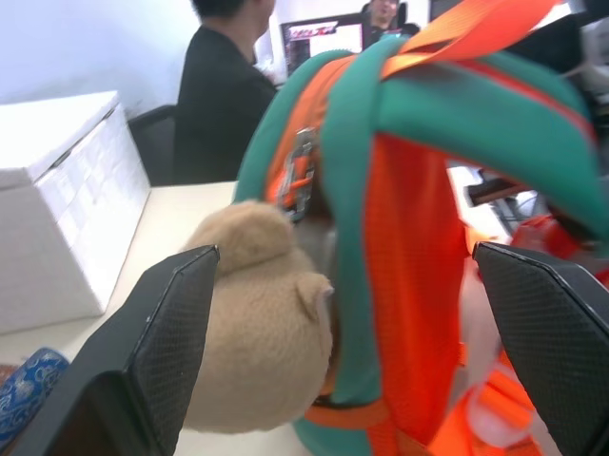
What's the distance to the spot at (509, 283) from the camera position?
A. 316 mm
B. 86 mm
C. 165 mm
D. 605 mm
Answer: B
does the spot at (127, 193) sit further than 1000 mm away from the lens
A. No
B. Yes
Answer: A
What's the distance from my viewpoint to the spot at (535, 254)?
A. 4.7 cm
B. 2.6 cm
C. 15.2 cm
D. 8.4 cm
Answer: D
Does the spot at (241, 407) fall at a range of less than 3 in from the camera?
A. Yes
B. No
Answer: B
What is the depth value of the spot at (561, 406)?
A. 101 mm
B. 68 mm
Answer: B
